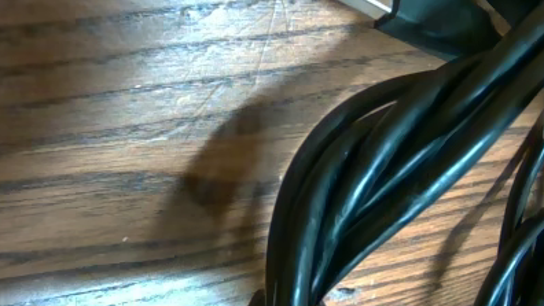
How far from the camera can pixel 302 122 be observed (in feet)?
0.322

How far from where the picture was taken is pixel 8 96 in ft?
0.243

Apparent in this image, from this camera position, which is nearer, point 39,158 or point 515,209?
point 39,158

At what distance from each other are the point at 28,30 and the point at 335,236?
61 millimetres

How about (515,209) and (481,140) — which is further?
(515,209)

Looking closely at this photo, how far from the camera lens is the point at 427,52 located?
4.14 inches

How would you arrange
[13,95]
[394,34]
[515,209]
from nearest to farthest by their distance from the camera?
[13,95] < [394,34] < [515,209]

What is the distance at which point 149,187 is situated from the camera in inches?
3.52

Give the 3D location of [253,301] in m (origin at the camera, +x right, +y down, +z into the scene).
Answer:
(-0.004, 0.029, 0.087)

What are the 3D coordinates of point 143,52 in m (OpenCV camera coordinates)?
(-0.022, -0.018, 0.080)

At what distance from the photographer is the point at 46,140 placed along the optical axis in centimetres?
7.9

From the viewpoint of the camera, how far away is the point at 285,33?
0.293ft

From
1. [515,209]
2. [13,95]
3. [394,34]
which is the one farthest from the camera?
[515,209]

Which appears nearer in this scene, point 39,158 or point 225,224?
point 39,158

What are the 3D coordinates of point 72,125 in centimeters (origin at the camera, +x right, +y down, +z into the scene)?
(-3.5, -0.5, 8.0)

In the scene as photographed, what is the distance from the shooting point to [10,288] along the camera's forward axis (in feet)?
0.281

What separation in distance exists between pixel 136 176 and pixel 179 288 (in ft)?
0.097

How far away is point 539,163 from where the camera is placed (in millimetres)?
131

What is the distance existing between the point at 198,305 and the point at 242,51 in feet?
0.194

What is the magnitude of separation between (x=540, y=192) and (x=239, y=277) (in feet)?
0.346

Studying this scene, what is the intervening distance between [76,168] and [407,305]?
106 millimetres

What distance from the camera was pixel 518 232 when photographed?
5.28 inches
